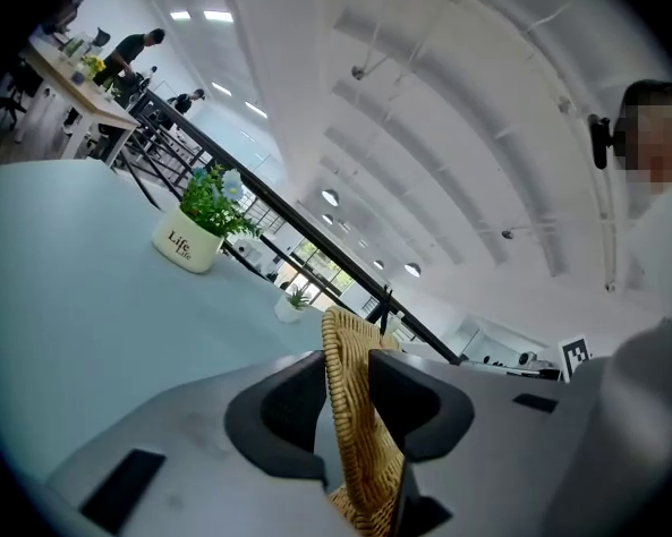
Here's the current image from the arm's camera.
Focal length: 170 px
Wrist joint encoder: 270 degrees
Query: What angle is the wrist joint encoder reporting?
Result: The wrist joint encoder reports 270 degrees.
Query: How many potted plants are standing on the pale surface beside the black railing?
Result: Two
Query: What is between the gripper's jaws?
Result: The gripper has a woven, straw-coloured wicker item between its jaws.
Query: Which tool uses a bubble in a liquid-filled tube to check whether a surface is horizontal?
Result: A spirit level
Query: I'd like the distance from the camera to the white planter at (189, 243).
Result: 0.23 m.
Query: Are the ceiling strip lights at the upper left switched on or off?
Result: Switched on
Query: depth from camera for point (359, 169)
Result: 4.42 m.
